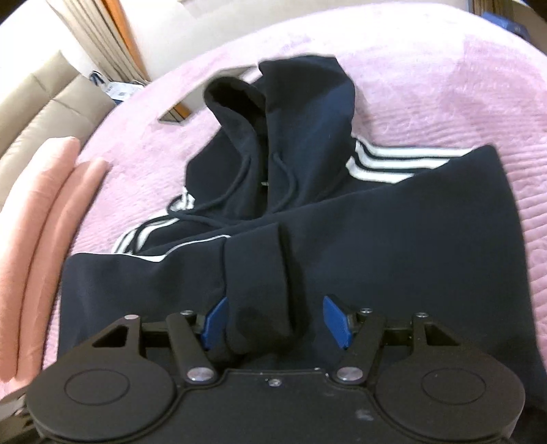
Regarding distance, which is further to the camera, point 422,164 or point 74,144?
point 74,144

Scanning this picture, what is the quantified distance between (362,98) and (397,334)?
0.348 m

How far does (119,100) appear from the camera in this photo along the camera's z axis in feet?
4.128

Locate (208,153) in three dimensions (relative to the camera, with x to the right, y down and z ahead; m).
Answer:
(-0.093, -0.119, 0.324)

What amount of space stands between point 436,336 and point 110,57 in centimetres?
209.8

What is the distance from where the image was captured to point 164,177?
394mm

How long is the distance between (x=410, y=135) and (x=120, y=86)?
1.915 meters

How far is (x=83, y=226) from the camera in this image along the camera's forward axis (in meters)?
0.455

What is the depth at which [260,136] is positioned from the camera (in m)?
0.295

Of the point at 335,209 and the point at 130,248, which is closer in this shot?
the point at 335,209

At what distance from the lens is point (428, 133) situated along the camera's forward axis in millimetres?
244

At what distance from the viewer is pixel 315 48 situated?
1.569 ft

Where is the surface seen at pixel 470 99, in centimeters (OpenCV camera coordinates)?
(28.0, -20.3, 24.4)

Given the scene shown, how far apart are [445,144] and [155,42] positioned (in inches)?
76.14

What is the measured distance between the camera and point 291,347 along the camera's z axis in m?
0.147

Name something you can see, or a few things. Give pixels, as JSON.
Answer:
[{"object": "hoodie", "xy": [376, 239]}, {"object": "sleeve cuff", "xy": [260, 307]}, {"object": "beige padded headboard", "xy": [44, 102]}]

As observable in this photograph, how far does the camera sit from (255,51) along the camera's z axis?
616 mm

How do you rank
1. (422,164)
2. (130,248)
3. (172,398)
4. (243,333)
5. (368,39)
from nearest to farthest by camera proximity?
(172,398) → (243,333) → (422,164) → (130,248) → (368,39)
